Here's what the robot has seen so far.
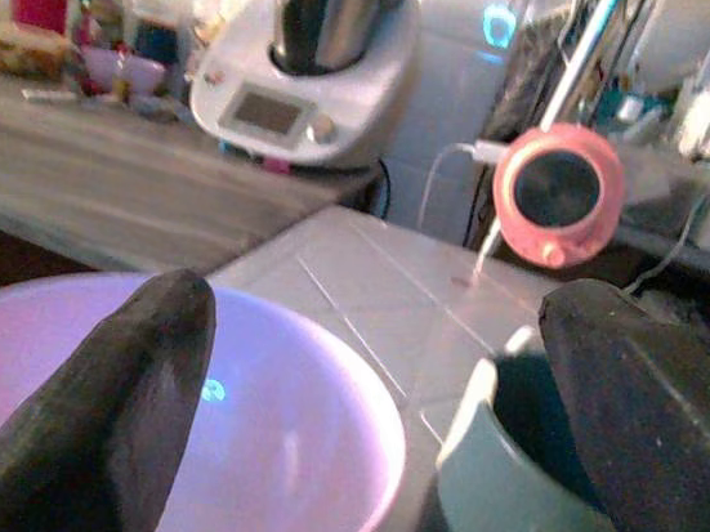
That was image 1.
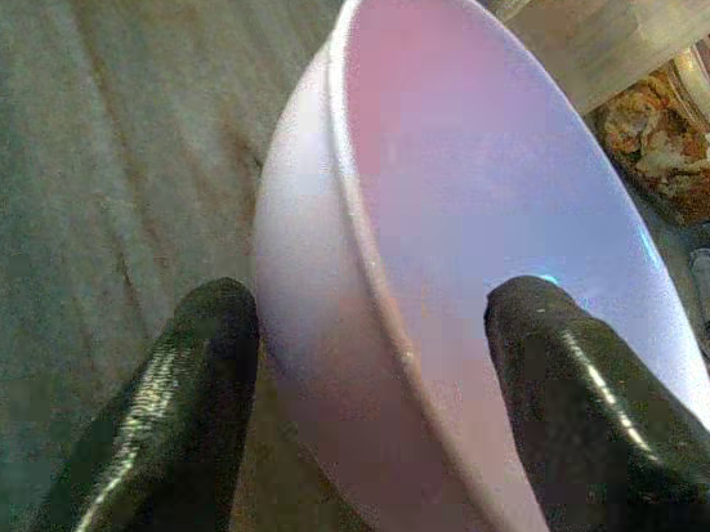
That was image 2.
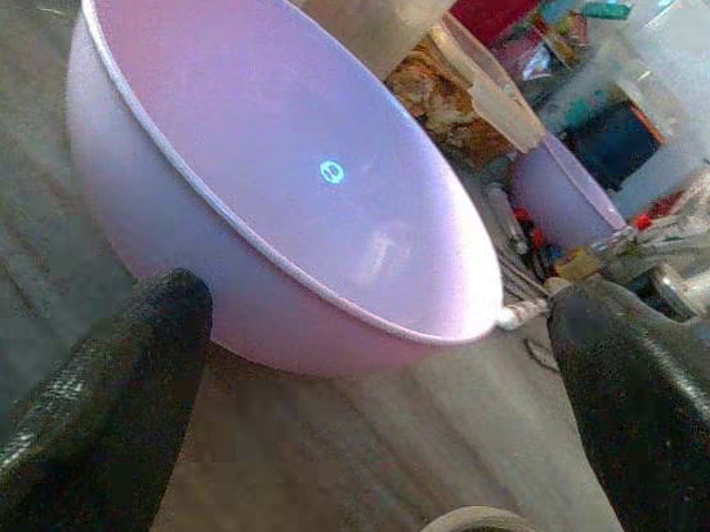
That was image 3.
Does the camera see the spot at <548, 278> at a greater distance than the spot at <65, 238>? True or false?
true
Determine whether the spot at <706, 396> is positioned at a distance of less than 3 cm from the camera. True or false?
false
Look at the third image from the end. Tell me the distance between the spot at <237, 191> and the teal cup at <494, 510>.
Roughly 55.9 cm in a straight line.
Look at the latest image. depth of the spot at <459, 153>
Somewhere near 44.2 cm.
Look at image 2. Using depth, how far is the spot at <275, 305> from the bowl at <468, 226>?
I get 11.5 cm.
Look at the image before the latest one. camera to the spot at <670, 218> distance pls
Around 38.3 cm.
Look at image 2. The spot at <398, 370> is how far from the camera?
Around 6.9 cm.
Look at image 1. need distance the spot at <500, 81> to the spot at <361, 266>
I'd say 58.1 cm.
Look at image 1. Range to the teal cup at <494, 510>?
Somewhere near 14.7 cm.
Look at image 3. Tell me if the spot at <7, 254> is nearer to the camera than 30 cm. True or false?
true
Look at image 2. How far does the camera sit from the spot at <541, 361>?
Looks like 7.6 cm.
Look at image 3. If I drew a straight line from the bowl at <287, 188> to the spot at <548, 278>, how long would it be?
roughly 29.5 cm
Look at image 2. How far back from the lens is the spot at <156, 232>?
Maybe 12.0 cm.
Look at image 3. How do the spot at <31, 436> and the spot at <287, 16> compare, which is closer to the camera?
It's the spot at <31, 436>.
